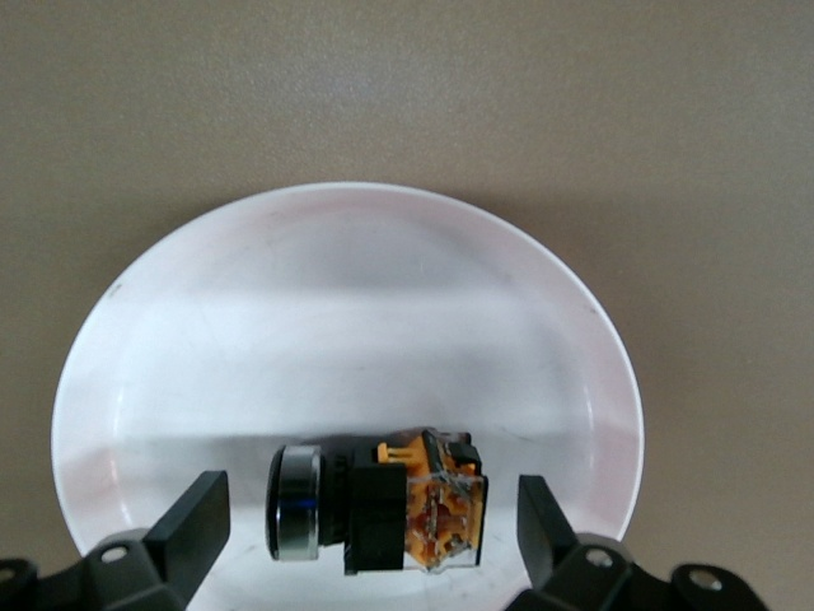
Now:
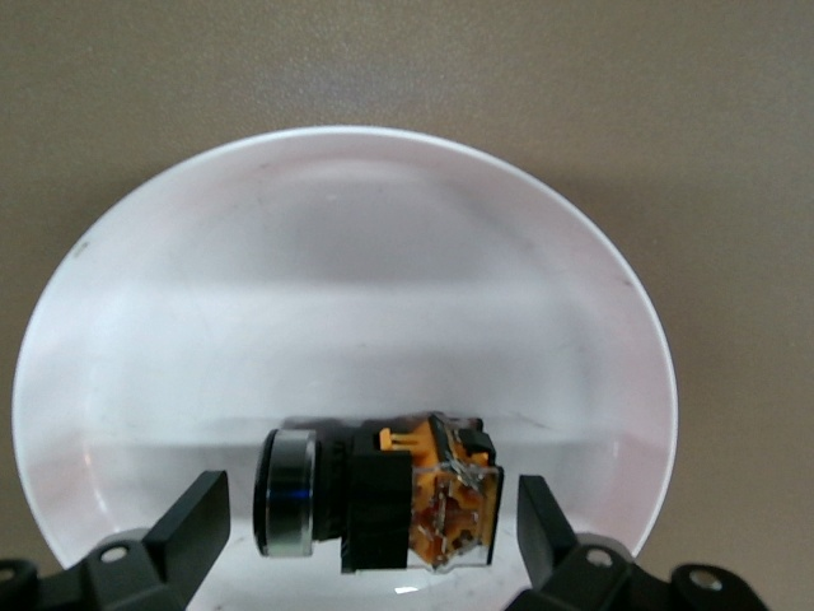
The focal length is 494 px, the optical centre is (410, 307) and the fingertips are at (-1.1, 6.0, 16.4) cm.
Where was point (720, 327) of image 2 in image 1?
[682, 347]
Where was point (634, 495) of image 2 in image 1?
[610, 495]
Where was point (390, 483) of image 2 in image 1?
[387, 492]
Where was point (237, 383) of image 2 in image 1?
[248, 404]
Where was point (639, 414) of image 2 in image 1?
[610, 425]
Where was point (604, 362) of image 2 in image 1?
[578, 381]
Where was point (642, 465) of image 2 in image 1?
[616, 467]
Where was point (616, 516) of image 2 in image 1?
[595, 515]
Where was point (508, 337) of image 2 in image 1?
[491, 359]
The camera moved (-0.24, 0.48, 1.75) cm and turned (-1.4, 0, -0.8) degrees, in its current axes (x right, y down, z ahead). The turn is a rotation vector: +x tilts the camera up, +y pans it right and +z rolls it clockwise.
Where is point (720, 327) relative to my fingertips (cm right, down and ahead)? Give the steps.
Match in image 1: (682, 347)
Lens distortion: small
Without the rotation = (682, 347) rotated by (1.4, 0, 0.8) degrees = (681, 339)
Shift in x = 681 - 720 = -39 px
Pixels from centre = 681 - 410 = 271 px
Depth = (focal length × move right - pixels from centre × move ahead) / shift = (494 × (-0.24) - 271 × 1.75) / (-39) = (-118.56 - 474.25) / (-39) = -592.81 / (-39) = 15.2 cm
Right of the camera ≈ 9.7 cm
Down from the camera ≈ 0.6 cm
Offset = (right, down, depth) - fingertips = (9.7, 0.6, 15.2) - (-1.1, 6.0, 16.4) = (10.8, -5.4, -1.2) cm
Between the fingers? no
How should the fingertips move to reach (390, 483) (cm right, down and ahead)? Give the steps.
Match in image 1: (387, 492)
Lens distortion: small
Without the rotation = (387, 492) rotated by (1.4, 0, 0.8) degrees = (385, 478)
Shift in x = 385 - 390 = -5 px, too small to triangulate
Estimated depth ≈ 13.2 cm
Right of the camera = (x - centre x) × depth / focal length = (390 - 410) × 13.2 / 494 = -0.5 cm
Down from the camera = (y - centre y) × depth / focal length = (483 - 307) × 13.2 / 494 = 4.7 cm
Offset = (right, down, depth) - fingertips = (-0.5, 4.7, 13.2) - (-1.1, 6.0, 16.4) = (0.6, -1.3, -3.2) cm
Between the fingers? maybe
